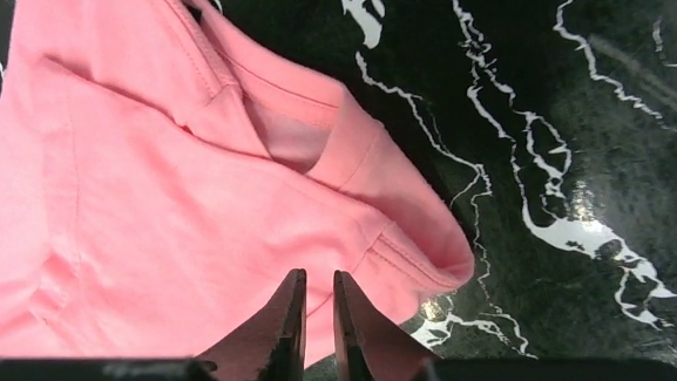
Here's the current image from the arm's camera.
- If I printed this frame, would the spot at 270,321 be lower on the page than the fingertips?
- yes
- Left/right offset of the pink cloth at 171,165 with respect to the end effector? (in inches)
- 2.8 inches to the left
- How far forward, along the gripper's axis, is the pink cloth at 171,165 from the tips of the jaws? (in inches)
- 3.1 inches
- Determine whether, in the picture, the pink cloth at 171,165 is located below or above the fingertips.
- above
